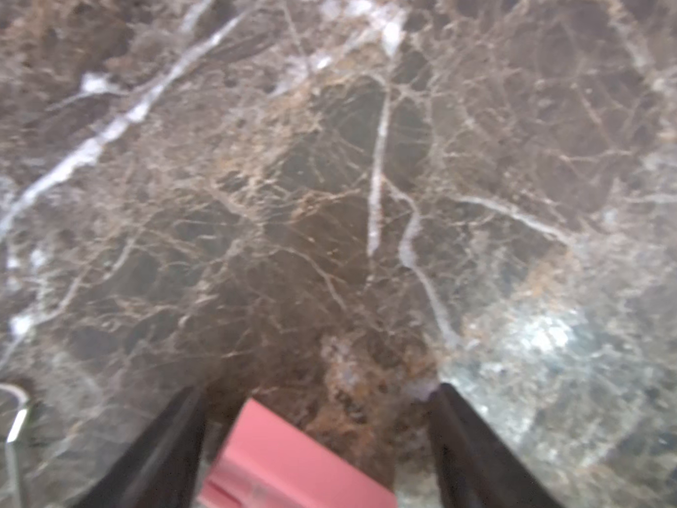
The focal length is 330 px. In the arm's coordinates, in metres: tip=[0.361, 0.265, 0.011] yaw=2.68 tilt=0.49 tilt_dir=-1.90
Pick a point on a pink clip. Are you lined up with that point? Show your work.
Pink clip: pixel (288, 457)
Where the gripper would land: (314, 399)
Error right in the picture: about -0.006 m
Error up in the picture: about -0.008 m
Picture right, in the arm's axes = (cos(yaw), sin(yaw)) = (cos(2.68), sin(2.68)) = (-0.895, 0.445)
Picture up, in the arm's axes = (-sin(yaw), cos(yaw)) = (-0.445, -0.895)
Move = error right * picture right + error up * picture up = -0.006 * (-0.895, 0.445) + (-0.008) * (-0.445, -0.895) = (0.009, 0.004) m
New position = tip + move = (0.361, 0.265) + (0.009, 0.004) = (0.370, 0.269) m
Distance to move = sqrt(0.009^2 + 0.004^2) = 0.010 m
Lined up (within 0.02 m)? 0.010 < 0.02, so yes
